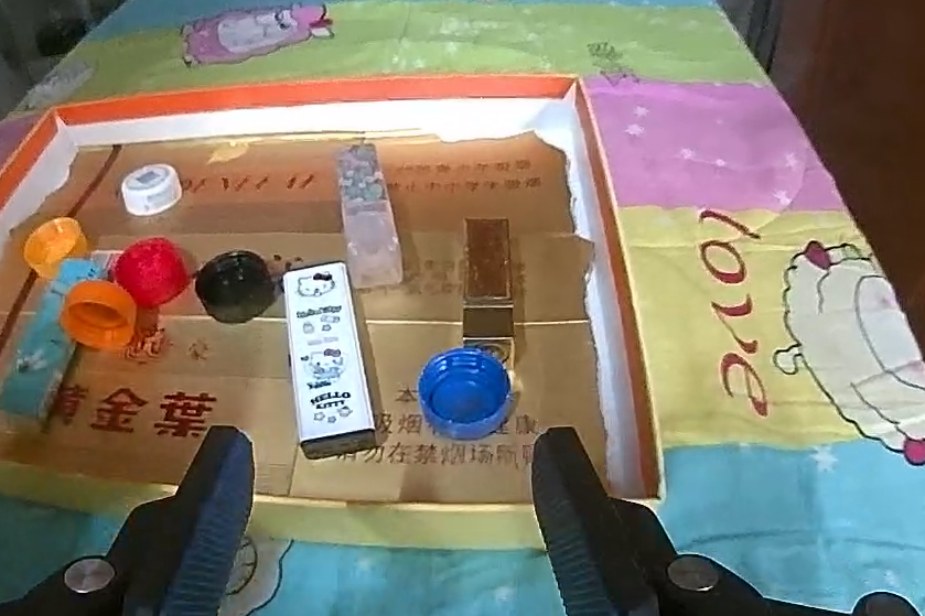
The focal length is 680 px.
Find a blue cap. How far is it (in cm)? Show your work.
Location: (462, 388)
Opposite edges: (418, 393), (511, 393)
Size in pixels = 511 - 418 = 93 px
Actual size: about 3.1 cm
Depth = focal length * actual size / size in pixels = 680 * 3.1 / 93 = 22.7 cm
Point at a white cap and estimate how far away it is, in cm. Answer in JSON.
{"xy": [149, 190], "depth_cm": 31.6}
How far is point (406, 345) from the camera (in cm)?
25.0
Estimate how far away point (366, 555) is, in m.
0.19
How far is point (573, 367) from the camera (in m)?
0.24
